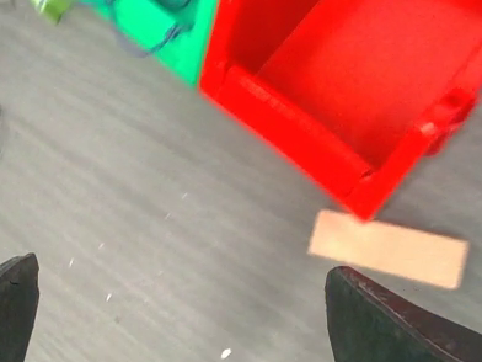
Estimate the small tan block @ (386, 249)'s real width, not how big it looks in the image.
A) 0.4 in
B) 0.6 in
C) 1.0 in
C
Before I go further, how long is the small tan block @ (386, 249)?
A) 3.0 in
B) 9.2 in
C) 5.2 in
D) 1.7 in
A
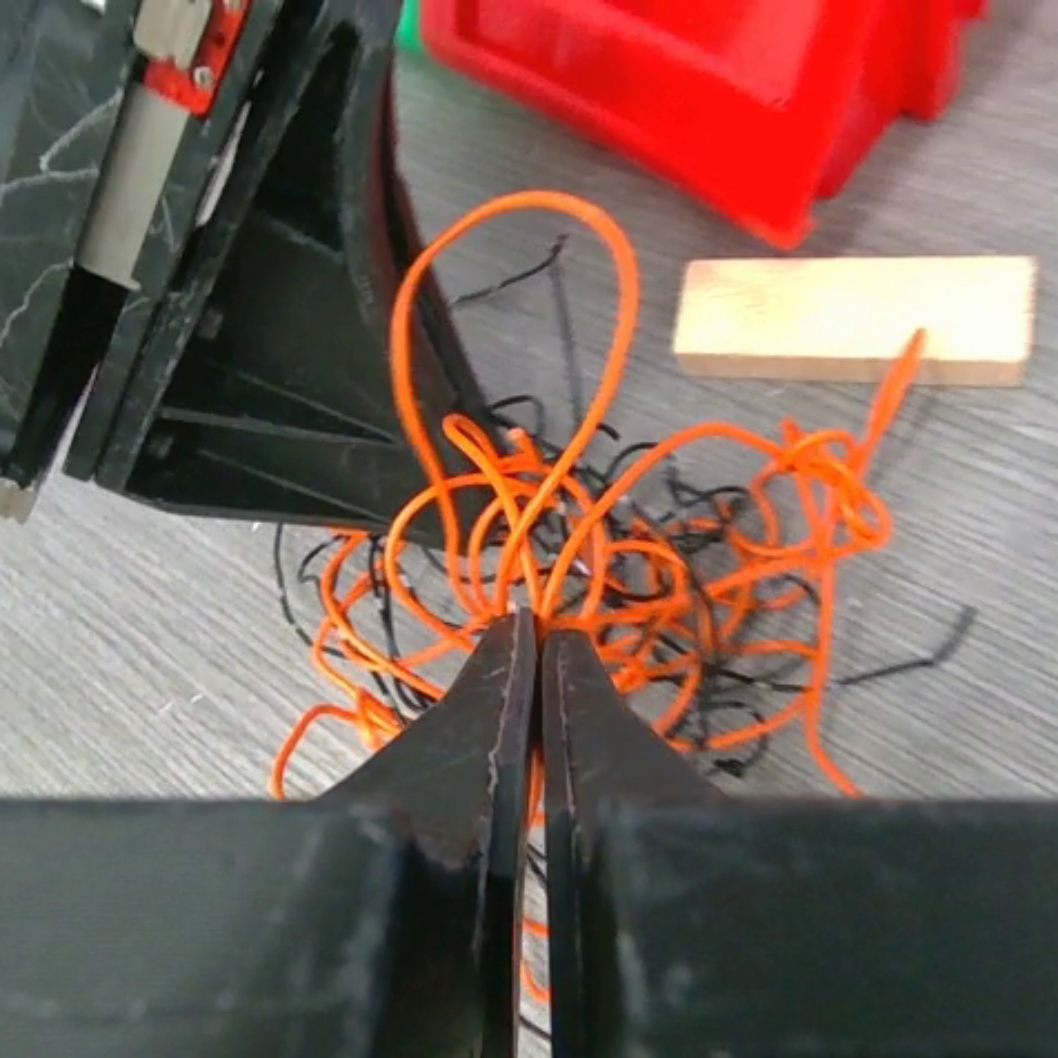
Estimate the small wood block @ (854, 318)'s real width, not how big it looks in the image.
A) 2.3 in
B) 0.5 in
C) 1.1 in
C
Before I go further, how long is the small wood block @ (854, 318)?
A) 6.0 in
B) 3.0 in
B
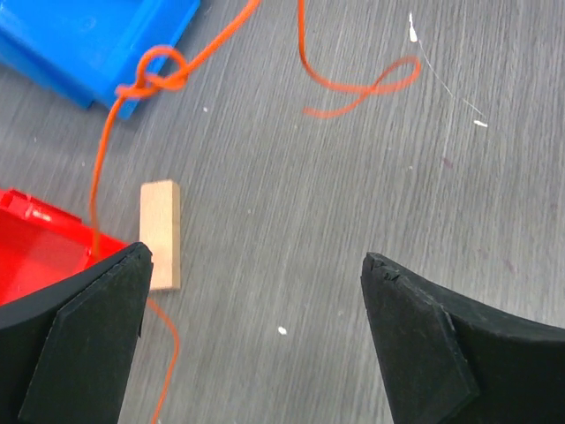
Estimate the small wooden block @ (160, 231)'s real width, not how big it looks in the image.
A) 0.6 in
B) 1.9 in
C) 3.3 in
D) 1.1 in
D
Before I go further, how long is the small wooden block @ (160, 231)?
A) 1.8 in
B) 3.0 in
B
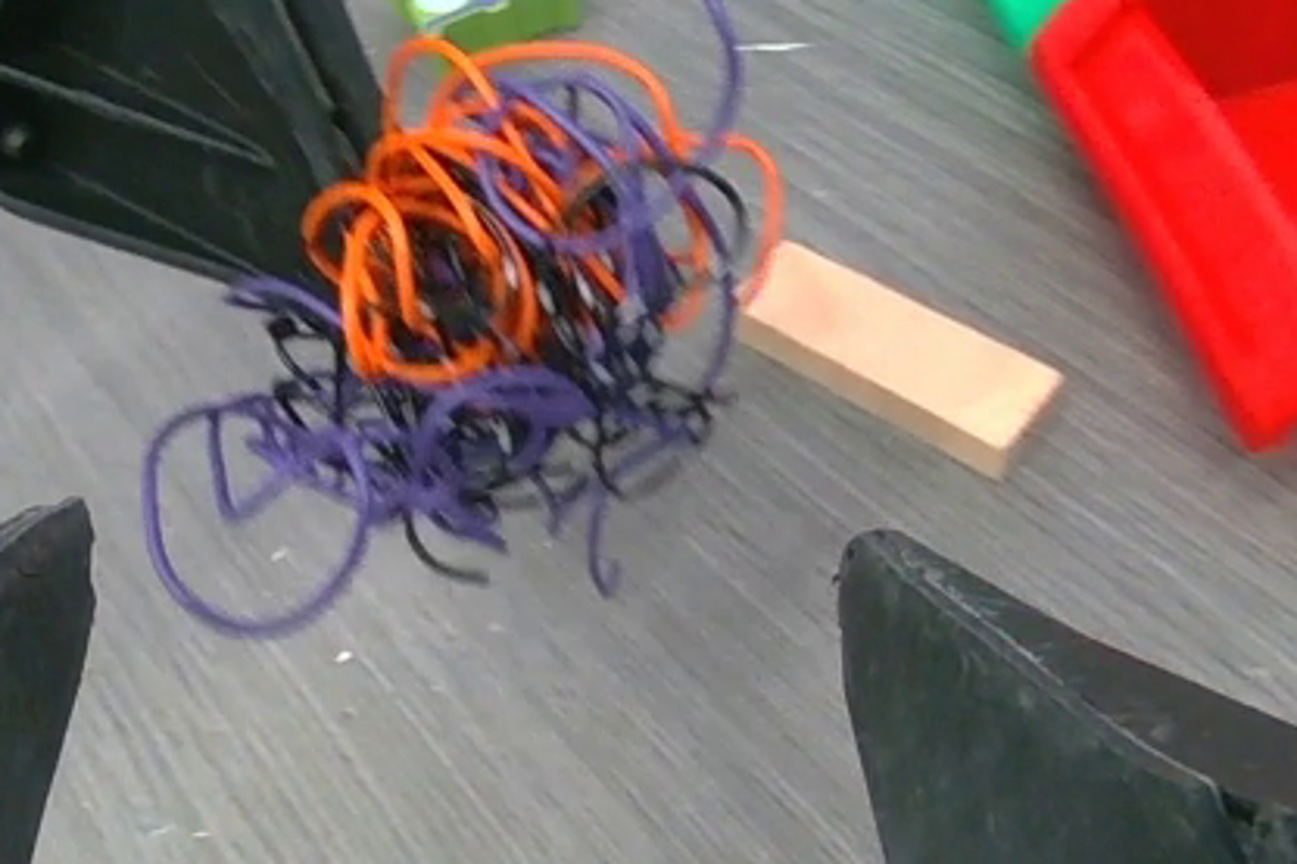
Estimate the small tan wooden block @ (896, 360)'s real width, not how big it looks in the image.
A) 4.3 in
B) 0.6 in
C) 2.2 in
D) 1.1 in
D
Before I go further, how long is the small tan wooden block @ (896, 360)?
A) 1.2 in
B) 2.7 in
B
